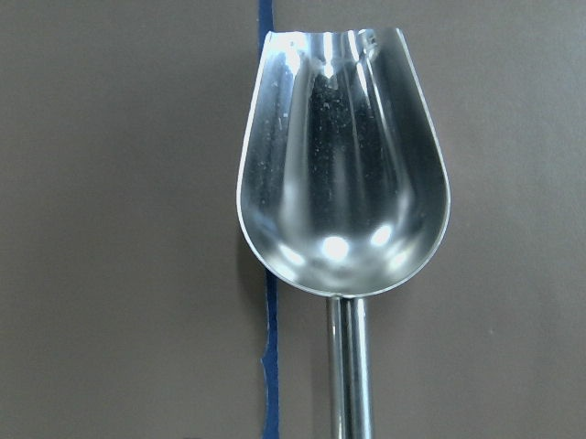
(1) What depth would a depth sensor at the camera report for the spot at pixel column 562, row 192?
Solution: about 23.7 cm
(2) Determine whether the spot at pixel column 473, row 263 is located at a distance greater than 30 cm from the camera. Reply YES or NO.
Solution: NO
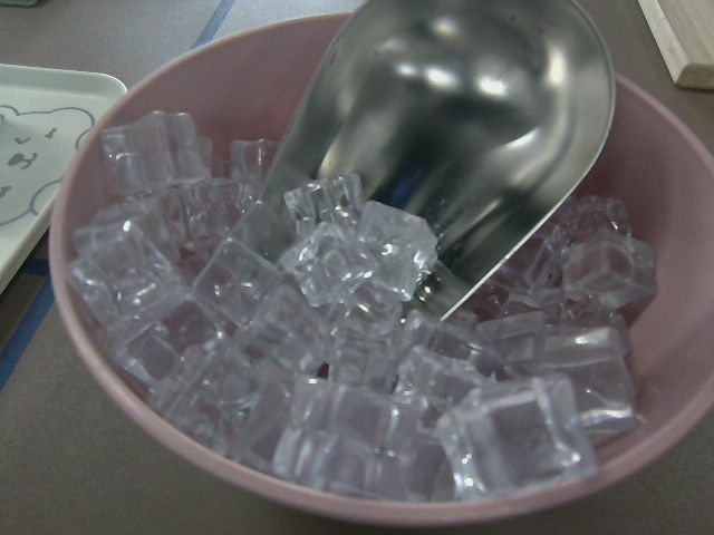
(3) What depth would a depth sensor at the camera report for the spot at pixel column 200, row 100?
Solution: about 20.6 cm
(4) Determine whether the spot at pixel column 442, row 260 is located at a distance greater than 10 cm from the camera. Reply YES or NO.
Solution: YES
